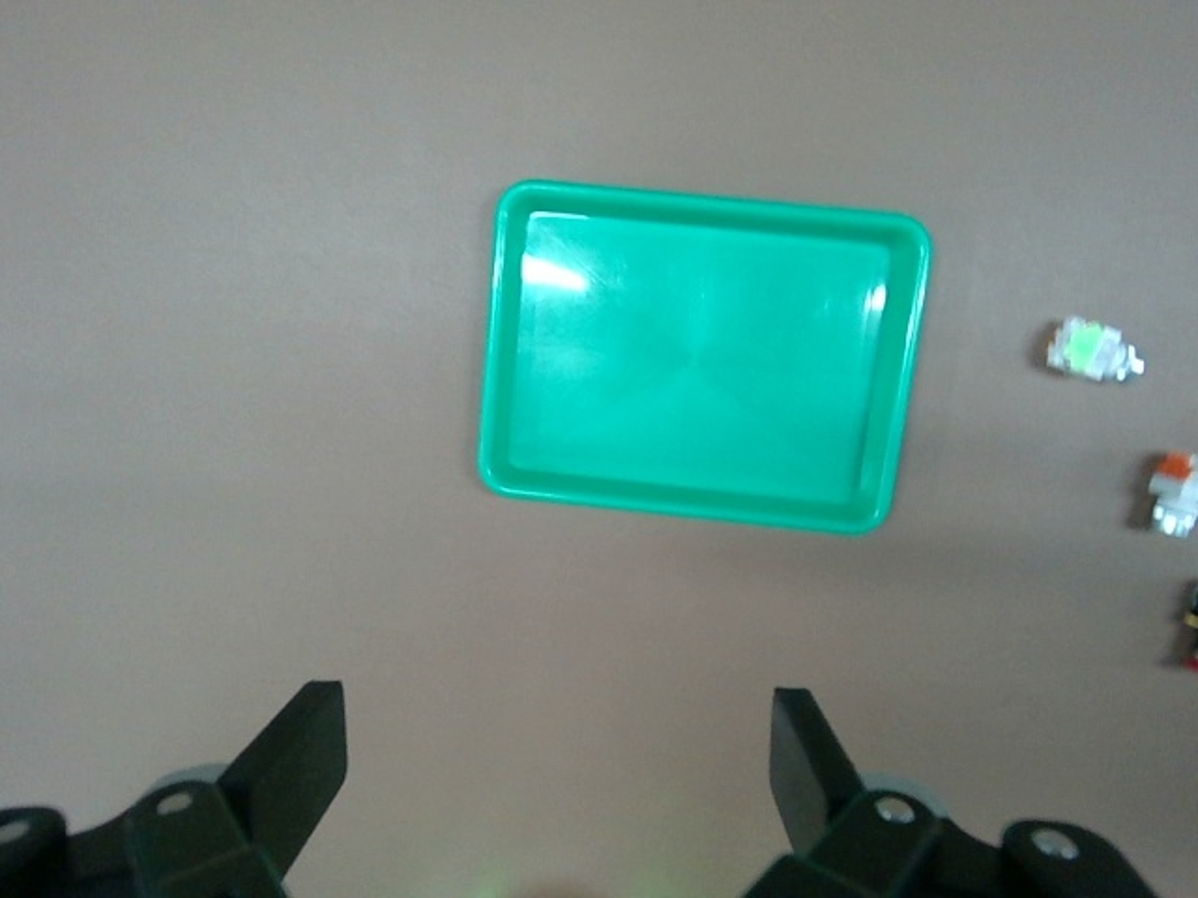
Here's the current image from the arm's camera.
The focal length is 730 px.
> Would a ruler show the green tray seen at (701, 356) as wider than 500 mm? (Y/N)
N
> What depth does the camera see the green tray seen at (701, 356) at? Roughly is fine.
60 cm
